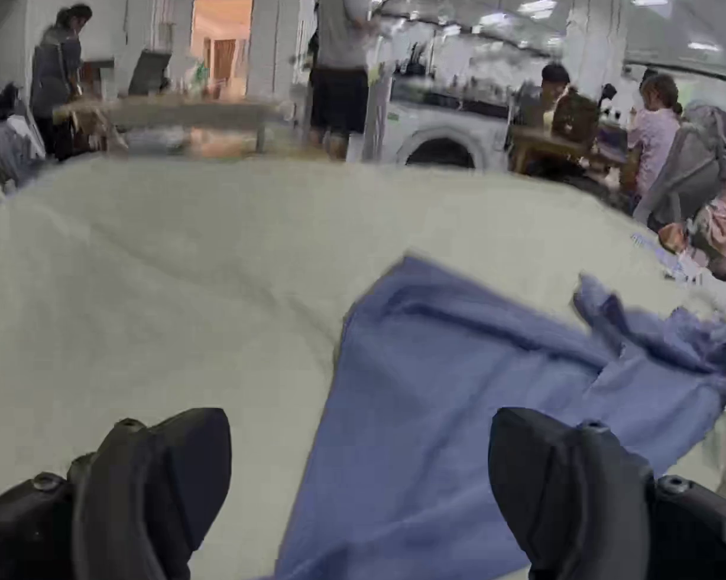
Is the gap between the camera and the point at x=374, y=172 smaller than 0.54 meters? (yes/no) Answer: No.
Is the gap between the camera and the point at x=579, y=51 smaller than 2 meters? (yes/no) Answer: No.
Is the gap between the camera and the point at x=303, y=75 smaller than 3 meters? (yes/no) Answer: No.
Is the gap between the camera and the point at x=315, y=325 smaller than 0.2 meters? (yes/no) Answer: No.
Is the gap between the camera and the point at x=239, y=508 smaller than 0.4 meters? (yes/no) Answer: Yes.
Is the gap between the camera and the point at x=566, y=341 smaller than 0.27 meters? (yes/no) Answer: No.
